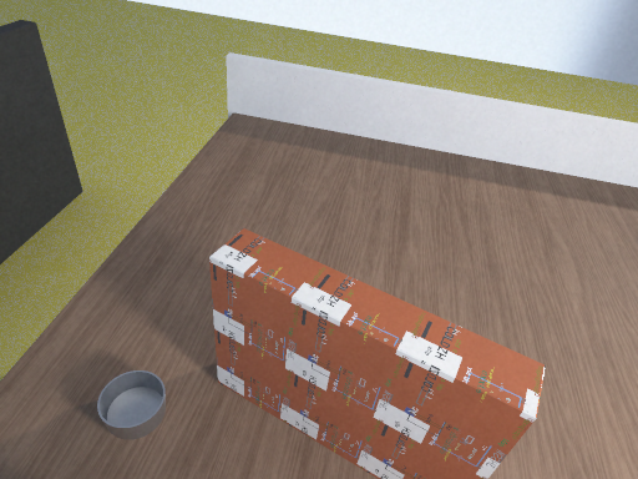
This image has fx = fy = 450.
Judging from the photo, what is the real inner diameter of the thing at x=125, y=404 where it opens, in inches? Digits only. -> 2.1
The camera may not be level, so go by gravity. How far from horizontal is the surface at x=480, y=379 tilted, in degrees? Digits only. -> 0
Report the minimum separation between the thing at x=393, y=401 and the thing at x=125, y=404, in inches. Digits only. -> 1.9
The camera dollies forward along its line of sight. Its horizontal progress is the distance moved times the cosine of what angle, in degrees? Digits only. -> 39
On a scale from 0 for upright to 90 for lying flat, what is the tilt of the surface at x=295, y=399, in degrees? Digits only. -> 0
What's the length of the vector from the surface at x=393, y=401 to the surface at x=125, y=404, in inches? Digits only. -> 10.0
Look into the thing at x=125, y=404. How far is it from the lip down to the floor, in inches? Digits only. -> 0.9
